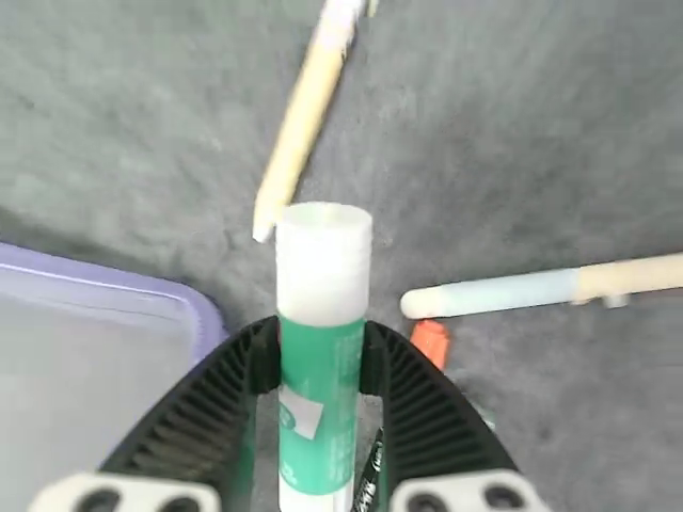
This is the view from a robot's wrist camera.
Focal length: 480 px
depth to the glue stick at pixel x=323, y=261: 4.1 inches
distance camera to the spot at pixel x=655, y=264: 7.0 inches
viewer distance to the spot at pixel x=536, y=443: 7.8 inches
nearer item, the spot at pixel x=297, y=331 vs the spot at pixel x=629, y=79: the spot at pixel x=297, y=331
range to the spot at pixel x=503, y=156: 6.9 inches
measured depth of the spot at pixel x=422, y=298: 7.1 inches
